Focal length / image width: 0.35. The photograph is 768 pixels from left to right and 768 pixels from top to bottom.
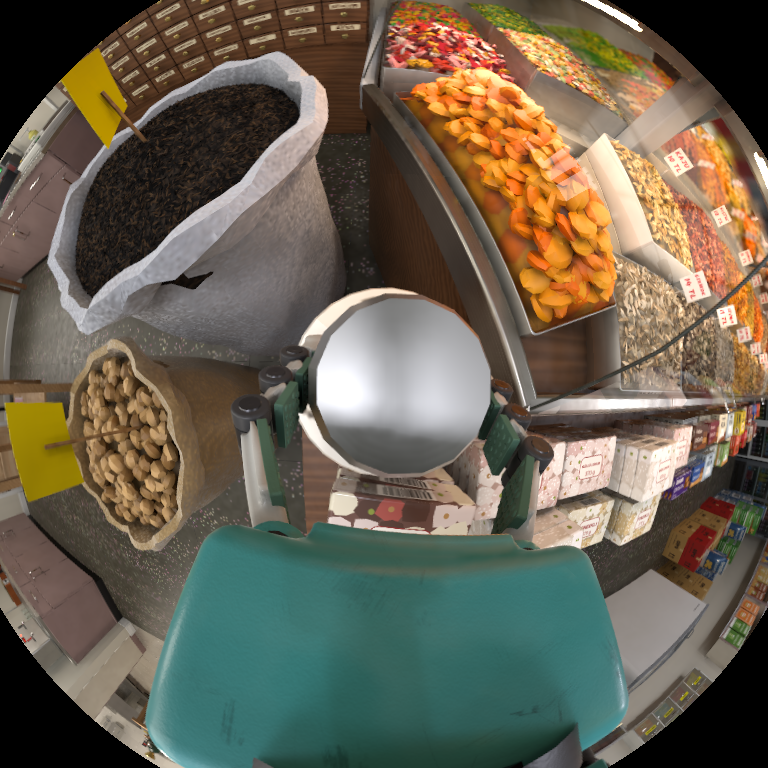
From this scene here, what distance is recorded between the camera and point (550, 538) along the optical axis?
0.284 meters

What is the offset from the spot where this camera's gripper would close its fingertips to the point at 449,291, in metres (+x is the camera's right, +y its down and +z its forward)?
(0.111, -0.163, 0.307)

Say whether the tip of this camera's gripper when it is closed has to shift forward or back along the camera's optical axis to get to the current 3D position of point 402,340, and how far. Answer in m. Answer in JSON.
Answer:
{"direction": "back", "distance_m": 0.045}

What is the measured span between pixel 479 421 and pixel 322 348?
0.072 metres

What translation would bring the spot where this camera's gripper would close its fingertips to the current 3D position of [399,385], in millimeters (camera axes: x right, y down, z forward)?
(-2, 6, -45)

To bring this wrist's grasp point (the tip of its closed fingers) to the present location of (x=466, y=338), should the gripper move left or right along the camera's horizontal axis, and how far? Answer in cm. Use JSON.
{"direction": "right", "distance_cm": 2.6}

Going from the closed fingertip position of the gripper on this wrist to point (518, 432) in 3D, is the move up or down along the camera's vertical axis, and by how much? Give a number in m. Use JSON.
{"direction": "down", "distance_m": 0.026}

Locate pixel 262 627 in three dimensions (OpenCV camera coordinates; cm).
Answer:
(-1.7, 3.4, 2.3)

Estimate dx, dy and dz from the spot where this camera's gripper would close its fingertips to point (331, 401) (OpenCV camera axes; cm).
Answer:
(-2.8, 1.2, -4.6)

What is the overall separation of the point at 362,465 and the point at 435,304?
76 millimetres

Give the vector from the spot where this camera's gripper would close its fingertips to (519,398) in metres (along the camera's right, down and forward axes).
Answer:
(0.162, 0.023, 0.157)

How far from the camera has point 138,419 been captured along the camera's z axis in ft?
1.097

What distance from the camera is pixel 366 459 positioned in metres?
0.104

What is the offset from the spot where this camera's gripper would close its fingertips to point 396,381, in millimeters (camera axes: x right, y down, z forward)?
(-3, 4, -45)

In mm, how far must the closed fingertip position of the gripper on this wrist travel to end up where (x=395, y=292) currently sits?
100

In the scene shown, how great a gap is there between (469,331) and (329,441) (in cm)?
7.5

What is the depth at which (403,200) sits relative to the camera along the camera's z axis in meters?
0.469

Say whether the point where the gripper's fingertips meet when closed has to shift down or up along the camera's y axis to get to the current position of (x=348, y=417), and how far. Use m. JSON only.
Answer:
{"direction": "down", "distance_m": 0.018}

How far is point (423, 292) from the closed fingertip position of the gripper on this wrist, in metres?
0.509

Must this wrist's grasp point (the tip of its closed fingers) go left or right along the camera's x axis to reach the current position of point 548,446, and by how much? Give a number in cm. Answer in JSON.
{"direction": "right", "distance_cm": 5.9}
